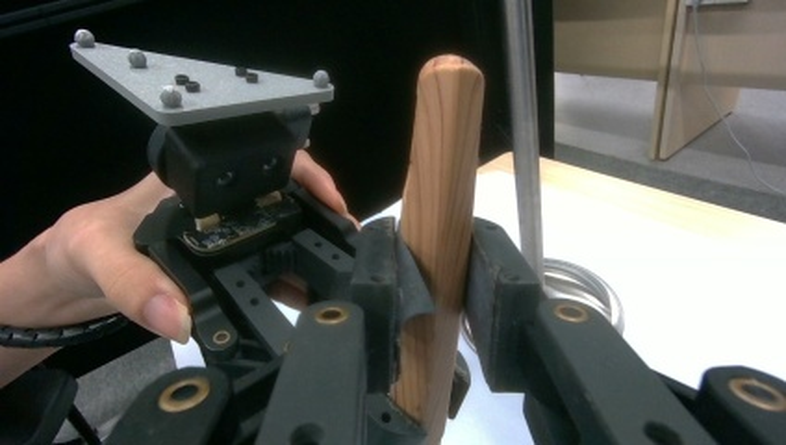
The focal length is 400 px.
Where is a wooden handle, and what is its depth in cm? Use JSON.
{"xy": [449, 110], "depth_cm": 8.0}
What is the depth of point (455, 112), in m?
0.080
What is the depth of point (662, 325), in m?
0.339
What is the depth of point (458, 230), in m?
0.088
